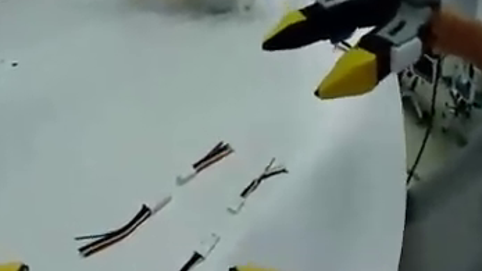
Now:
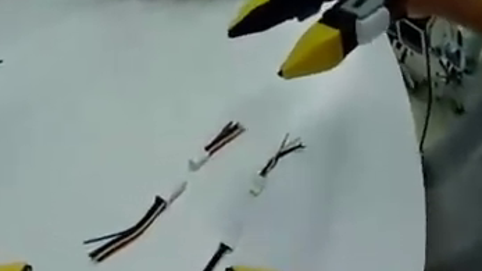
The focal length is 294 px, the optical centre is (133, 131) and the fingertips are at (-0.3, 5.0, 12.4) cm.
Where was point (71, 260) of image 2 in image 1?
[62, 253]
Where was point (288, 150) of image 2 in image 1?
[271, 173]
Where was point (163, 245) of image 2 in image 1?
[144, 248]
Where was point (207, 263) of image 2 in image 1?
[180, 268]
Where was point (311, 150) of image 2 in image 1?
[294, 175]
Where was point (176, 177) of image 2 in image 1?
[163, 190]
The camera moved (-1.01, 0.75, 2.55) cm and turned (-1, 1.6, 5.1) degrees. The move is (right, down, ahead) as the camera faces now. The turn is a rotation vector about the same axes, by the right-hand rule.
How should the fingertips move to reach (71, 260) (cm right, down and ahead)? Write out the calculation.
In image 1: (62, 253)
Lens distortion: too large to triangulate
Depth by eye ≈ 18.0 cm
Right of the camera ≈ -4.1 cm
Down from the camera ≈ 8.6 cm
Offset = (right, down, depth) - fingertips = (-4.1, 8.6, 18.0) - (-0.3, 5.0, 12.4) = (-3.8, 3.6, 5.6) cm
Between the fingers? no
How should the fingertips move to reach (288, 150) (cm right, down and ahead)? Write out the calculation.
In image 1: (271, 173)
Lens distortion: too large to triangulate
Depth by eye ≈ 25.3 cm
Right of the camera ≈ 14.8 cm
Down from the camera ≈ 1.9 cm
Offset = (right, down, depth) - fingertips = (14.8, 1.9, 25.3) - (-0.3, 5.0, 12.4) = (15.1, -3.1, 12.9) cm
Between the fingers? no
